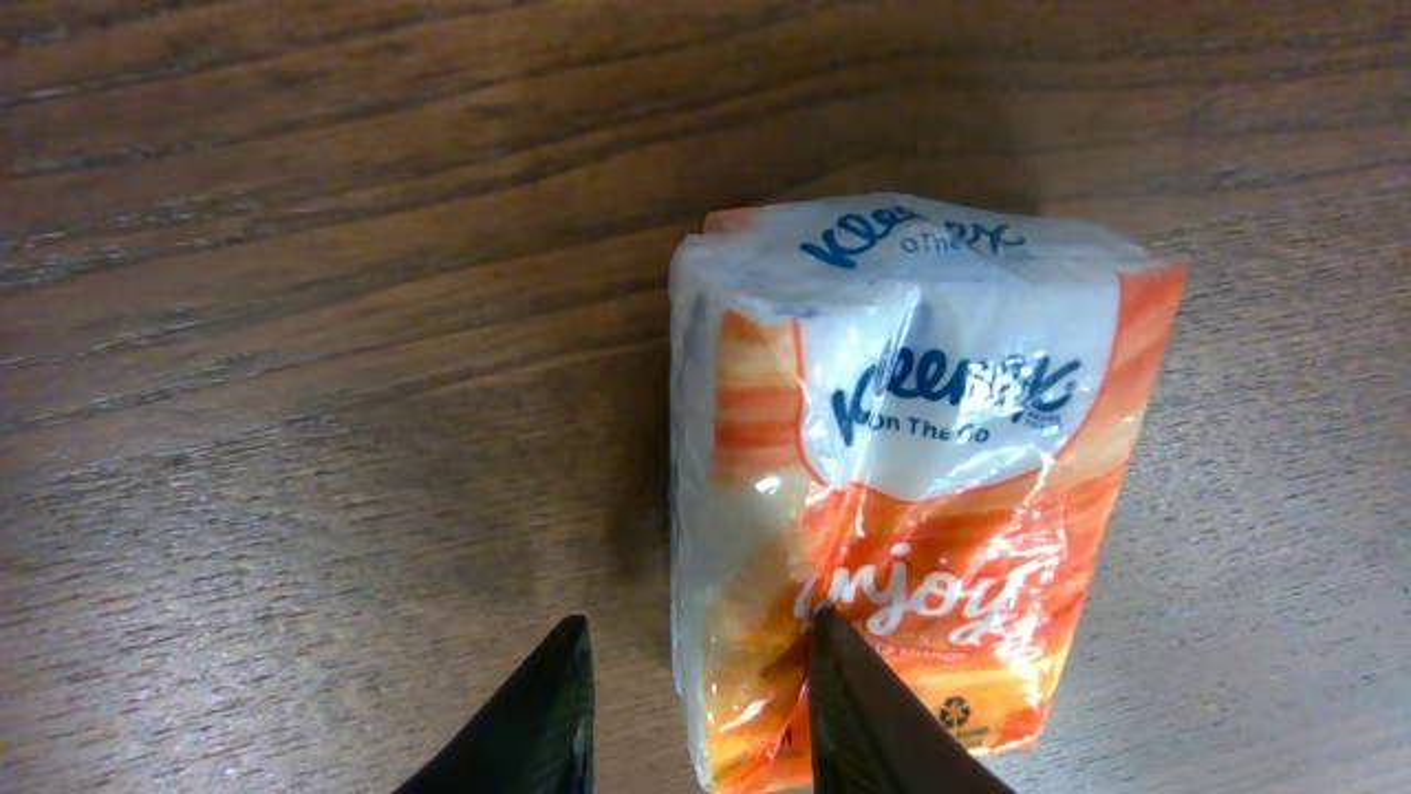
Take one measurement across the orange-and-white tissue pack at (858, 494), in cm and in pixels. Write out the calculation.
Real size: about 5.0 cm
Edges: (673, 494), (1116, 494)
Size in the image = 1116 - 673 = 443 px
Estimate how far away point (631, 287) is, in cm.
8.8
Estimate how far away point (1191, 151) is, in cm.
9.6
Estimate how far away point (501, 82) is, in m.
0.076
